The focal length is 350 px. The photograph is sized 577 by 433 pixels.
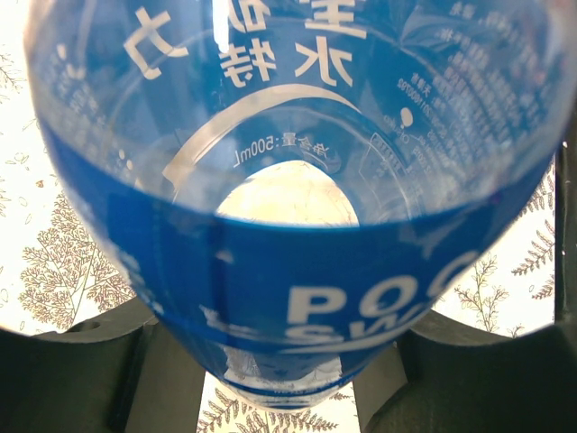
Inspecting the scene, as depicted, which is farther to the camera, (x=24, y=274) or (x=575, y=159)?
(x=575, y=159)

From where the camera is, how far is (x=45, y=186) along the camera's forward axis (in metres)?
0.23

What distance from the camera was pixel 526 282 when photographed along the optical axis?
0.23m

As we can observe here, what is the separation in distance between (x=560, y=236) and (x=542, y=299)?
46 mm

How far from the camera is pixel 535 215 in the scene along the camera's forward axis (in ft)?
0.76

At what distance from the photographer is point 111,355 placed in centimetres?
6.2

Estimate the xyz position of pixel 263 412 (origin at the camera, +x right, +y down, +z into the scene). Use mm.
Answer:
(-11, 117, 213)

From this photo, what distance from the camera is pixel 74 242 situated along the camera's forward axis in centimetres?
22.4

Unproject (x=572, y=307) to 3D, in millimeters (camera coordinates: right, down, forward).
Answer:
(190, 57, 228)

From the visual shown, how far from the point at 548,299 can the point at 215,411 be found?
0.729 ft

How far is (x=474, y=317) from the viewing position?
0.731 ft

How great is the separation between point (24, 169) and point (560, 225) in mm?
360

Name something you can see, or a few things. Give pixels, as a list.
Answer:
- bottle (288, 271)

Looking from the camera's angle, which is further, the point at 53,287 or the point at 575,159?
the point at 575,159

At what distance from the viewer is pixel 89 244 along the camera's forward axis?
0.22 m

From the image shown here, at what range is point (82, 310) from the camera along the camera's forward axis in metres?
0.22

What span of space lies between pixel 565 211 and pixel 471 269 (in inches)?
3.30
